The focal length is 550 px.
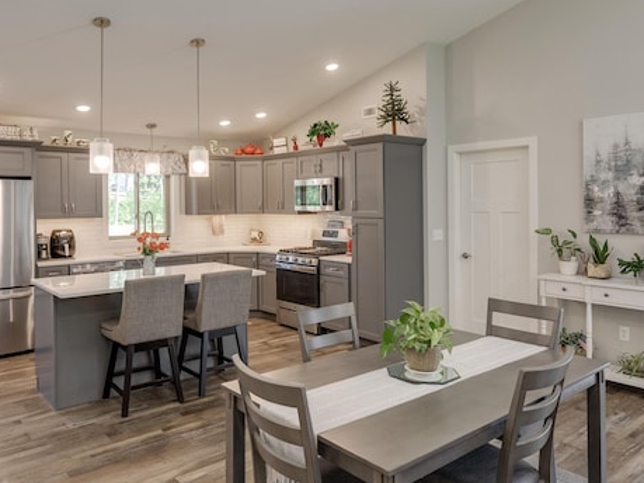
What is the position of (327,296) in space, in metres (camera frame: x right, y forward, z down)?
(0.06, 6.17, 0.62)

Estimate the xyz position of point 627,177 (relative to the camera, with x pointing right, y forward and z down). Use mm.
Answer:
(2424, 4413, -504)

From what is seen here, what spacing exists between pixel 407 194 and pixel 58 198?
387cm

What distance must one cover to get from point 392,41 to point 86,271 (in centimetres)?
406

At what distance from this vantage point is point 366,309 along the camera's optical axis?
5.71 meters

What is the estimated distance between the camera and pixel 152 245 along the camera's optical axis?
4519 millimetres

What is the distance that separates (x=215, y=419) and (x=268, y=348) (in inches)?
75.8

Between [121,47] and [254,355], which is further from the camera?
[254,355]

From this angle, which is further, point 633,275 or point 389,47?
point 389,47

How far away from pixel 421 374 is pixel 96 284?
110 inches

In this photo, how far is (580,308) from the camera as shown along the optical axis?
15.8 ft

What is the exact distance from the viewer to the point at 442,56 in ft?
18.8

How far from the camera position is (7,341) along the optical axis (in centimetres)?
539

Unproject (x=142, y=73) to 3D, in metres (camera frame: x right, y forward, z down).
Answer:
(-1.69, 5.23, -1.57)

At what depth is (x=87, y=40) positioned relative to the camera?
4.41 metres

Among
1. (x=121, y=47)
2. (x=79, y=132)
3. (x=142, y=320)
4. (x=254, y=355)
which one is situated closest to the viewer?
(x=142, y=320)

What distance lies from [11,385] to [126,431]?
5.27 feet

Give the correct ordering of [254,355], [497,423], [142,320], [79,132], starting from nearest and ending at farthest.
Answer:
[497,423]
[142,320]
[254,355]
[79,132]

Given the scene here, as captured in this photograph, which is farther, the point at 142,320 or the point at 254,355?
the point at 254,355

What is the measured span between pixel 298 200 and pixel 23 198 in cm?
294

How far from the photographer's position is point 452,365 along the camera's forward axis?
2.42 meters

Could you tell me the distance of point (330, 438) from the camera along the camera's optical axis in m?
1.68

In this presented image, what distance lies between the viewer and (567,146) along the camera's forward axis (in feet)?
15.7
